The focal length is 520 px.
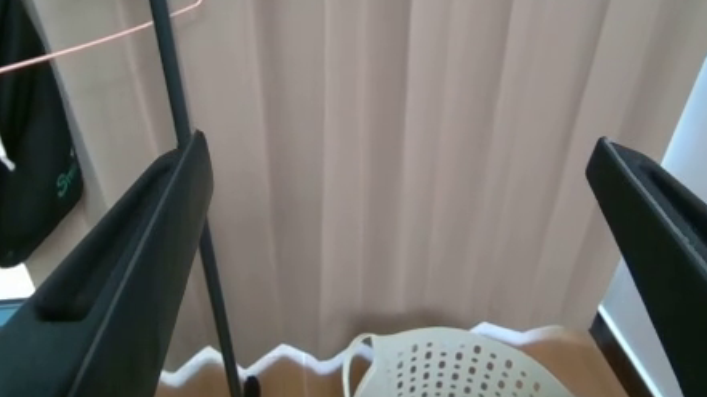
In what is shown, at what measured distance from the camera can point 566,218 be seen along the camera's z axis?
46.74 inches

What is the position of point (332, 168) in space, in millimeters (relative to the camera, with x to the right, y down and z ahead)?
(-40, -57, 995)

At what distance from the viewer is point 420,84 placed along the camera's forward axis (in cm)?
90.5

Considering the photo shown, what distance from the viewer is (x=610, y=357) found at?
1401 mm

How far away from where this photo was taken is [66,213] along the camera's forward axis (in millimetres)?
908

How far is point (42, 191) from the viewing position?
2.679 ft

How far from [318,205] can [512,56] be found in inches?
18.21

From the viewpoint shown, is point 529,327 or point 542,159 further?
point 529,327

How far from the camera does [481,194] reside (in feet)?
3.60

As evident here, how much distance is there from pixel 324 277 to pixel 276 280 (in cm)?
11.7

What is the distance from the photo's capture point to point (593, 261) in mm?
1296

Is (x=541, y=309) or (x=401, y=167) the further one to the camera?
(x=541, y=309)

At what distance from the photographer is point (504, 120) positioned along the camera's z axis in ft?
3.22

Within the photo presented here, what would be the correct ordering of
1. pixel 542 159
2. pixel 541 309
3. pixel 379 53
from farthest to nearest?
pixel 541 309
pixel 542 159
pixel 379 53

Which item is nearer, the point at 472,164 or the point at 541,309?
the point at 472,164

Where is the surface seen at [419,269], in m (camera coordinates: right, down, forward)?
(0.154, 0.166, 1.213)

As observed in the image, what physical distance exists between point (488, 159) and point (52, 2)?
79.7 cm

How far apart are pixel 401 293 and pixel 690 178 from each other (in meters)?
0.67

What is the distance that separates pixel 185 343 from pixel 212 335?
0.219 feet

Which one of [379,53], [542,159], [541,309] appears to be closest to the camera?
[379,53]

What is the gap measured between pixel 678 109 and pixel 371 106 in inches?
24.15

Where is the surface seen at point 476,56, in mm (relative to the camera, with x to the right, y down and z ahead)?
(214, -246, 885)

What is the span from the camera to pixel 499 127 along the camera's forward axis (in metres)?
0.99
